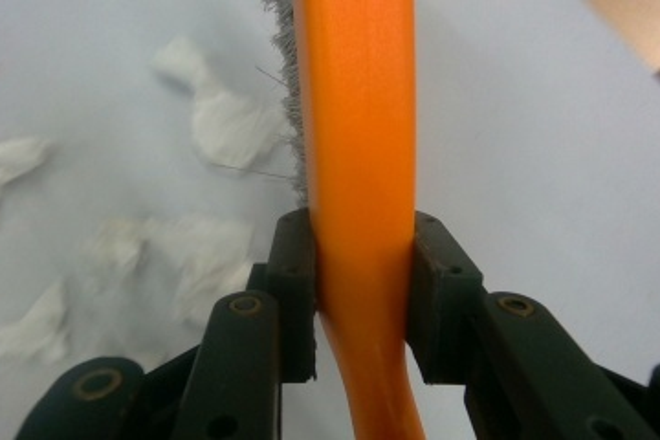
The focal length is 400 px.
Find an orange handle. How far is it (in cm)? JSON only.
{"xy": [354, 33], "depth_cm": 7.6}
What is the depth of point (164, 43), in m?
0.203
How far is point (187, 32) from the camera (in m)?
0.204
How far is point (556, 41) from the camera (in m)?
0.210
